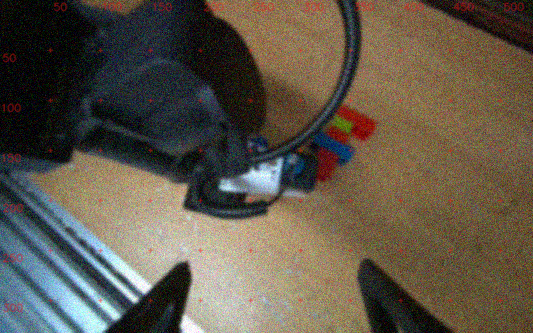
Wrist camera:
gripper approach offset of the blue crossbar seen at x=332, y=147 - 20.3 centimetres
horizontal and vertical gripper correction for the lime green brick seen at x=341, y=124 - Right 11.1 centimetres / up 1.0 centimetres
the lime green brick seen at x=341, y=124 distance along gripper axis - 22.8 centimetres
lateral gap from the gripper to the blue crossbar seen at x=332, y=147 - Right 9.3 centimetres
